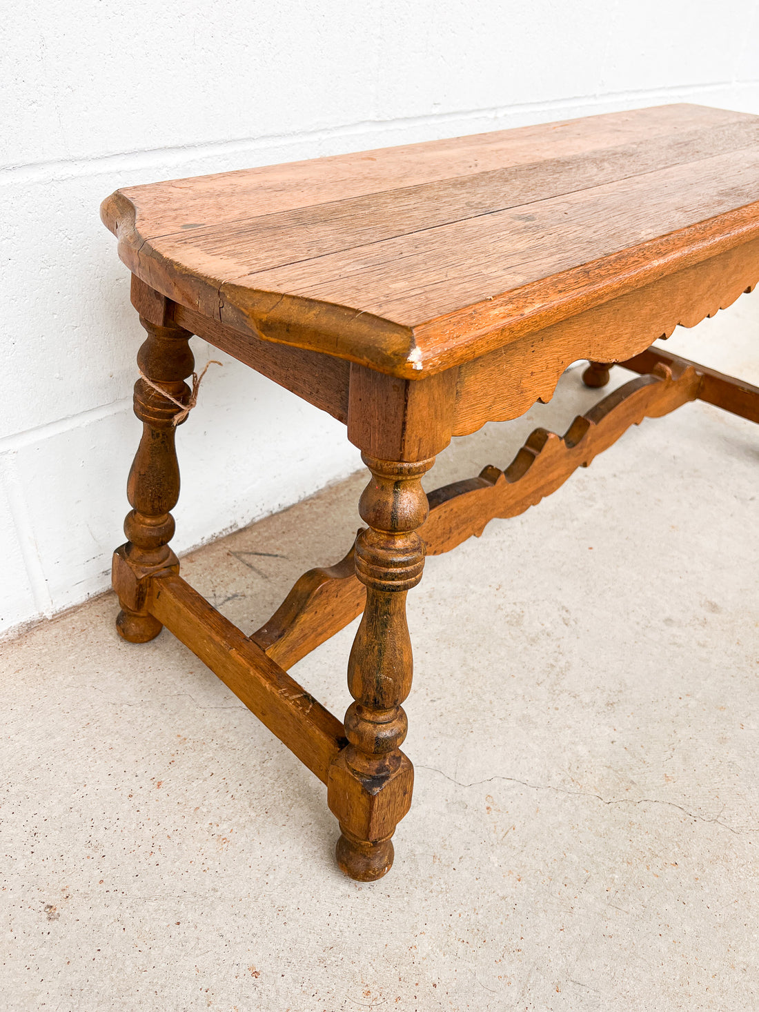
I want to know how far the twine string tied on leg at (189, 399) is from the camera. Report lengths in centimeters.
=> ~113.9 cm
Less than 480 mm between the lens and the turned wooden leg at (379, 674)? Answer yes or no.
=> no
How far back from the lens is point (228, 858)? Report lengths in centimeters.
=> ~105.5 cm
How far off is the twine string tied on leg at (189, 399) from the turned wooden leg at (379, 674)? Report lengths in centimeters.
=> ~33.5 cm
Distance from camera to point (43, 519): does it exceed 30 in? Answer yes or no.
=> yes
